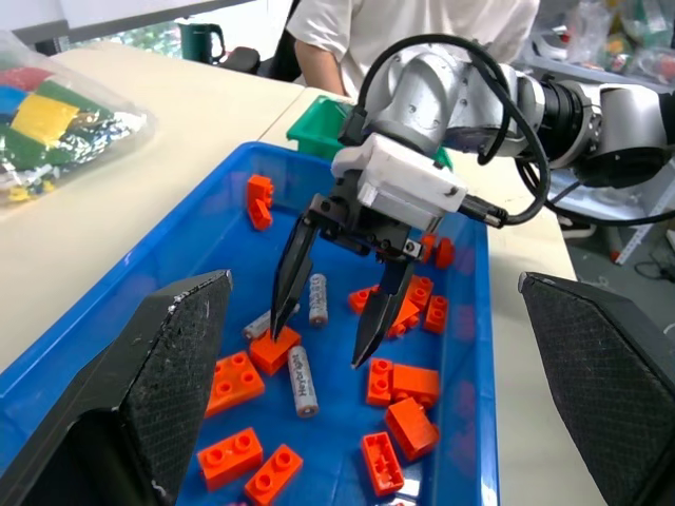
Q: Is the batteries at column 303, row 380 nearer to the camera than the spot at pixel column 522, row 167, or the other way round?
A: The batteries at column 303, row 380.
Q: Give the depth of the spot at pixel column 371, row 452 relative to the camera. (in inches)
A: About 9.2 inches.
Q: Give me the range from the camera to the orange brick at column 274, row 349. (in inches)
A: About 10.6 inches.
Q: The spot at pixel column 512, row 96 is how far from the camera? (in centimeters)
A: About 27.0 centimeters.
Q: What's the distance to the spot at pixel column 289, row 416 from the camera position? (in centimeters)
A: About 24.9 centimeters.
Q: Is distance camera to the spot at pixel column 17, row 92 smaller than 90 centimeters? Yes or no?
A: Yes.
